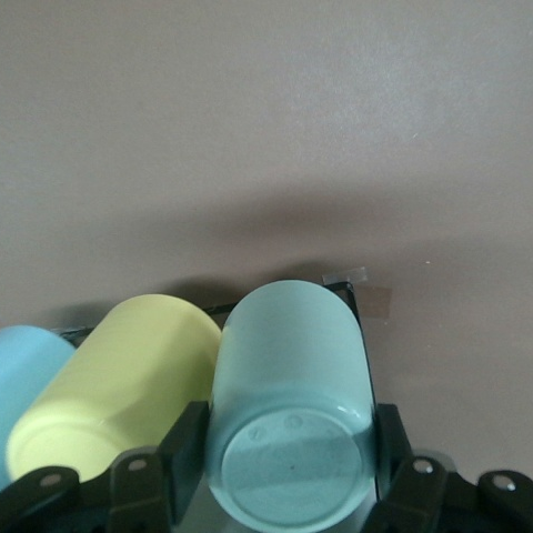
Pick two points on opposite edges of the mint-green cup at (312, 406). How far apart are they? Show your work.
Real size: about 5.5 cm
Edge pixels: (210, 406), (373, 406)
Size in pixels = 373 - 210 = 163 px
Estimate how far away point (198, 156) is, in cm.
27.8
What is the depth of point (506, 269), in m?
0.293
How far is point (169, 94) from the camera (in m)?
0.268
